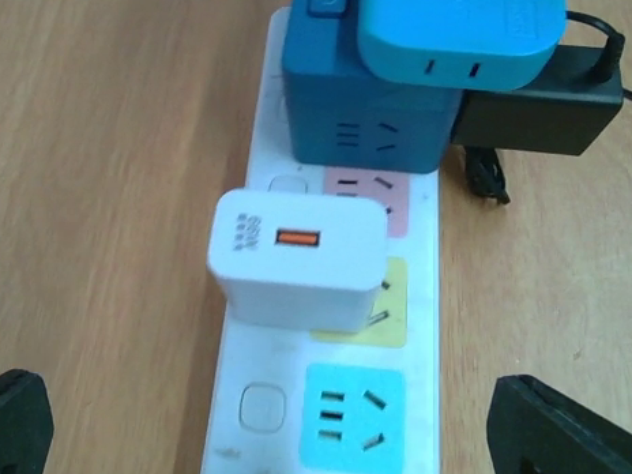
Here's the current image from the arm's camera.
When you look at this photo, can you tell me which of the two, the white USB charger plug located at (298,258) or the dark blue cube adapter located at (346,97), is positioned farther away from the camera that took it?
the dark blue cube adapter
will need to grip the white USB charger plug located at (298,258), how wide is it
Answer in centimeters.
about 5 cm
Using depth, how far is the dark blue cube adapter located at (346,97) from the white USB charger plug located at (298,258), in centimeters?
about 6 cm
